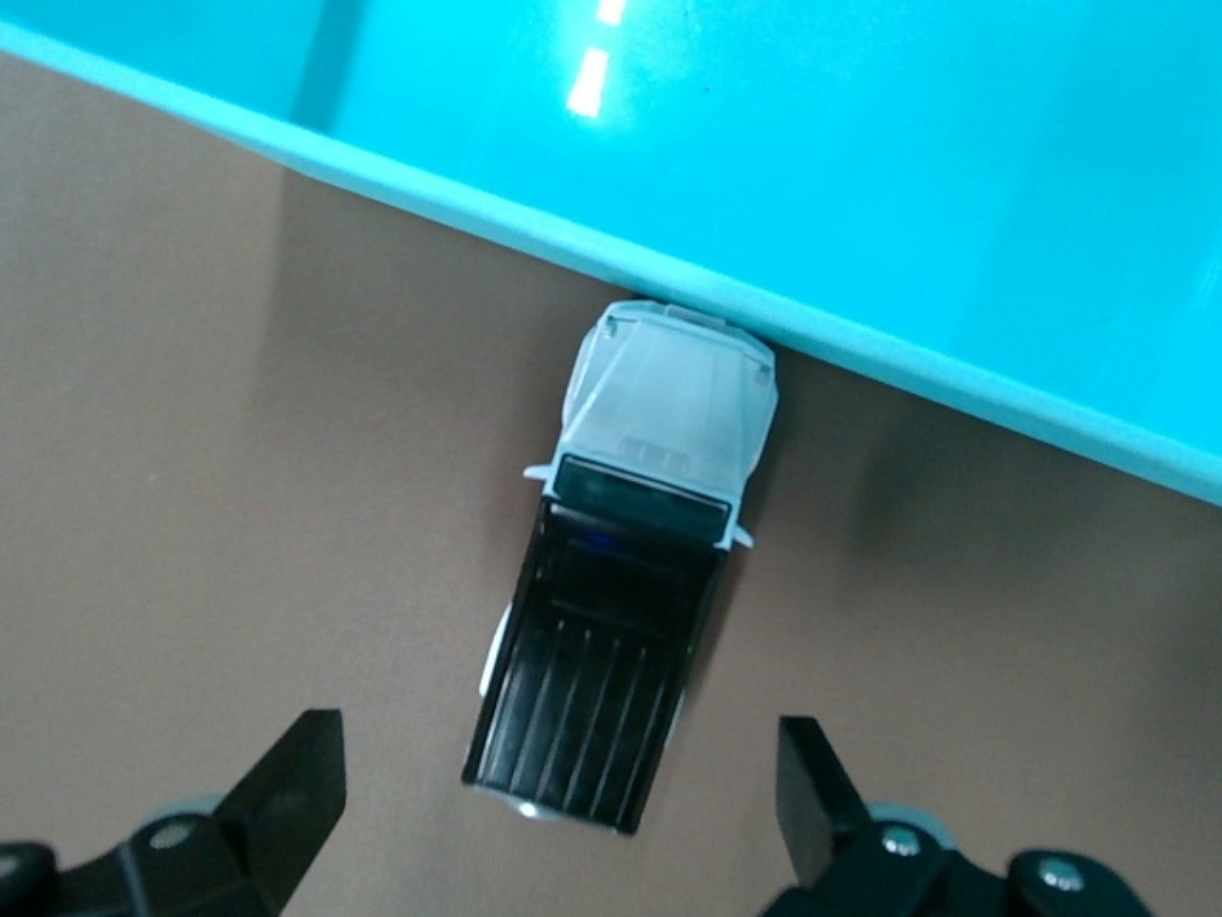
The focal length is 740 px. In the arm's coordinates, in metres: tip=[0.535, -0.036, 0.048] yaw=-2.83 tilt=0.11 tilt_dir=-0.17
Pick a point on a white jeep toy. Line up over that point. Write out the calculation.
White jeep toy: at (631, 612)
Spot straight below the gripper: (570, 719)
Offset right in the image ≈ 0.013 m
Offset up in the image ≈ 0.025 m
Image right, in the arm's axes = (cos(yaw), sin(yaw)) = (cos(-2.83), sin(-2.83)) = (-0.952, -0.307)
Image up, in the arm's axes = (-sin(yaw), cos(yaw)) = (0.307, -0.952)
Move = offset right × image right + offset up × image up = 0.013 × (-0.952, -0.307) + 0.025 × (0.307, -0.952) = (-0.005, -0.028) m
Goal = tip + move = (0.535, -0.036) + (-0.005, -0.028) = (0.530, -0.064) m
Distance to move = √((-0.005)² + (-0.028)²) = 0.028 m
Lined up already (within 0.02 m)? 0.028 ≥ 0.02, so no
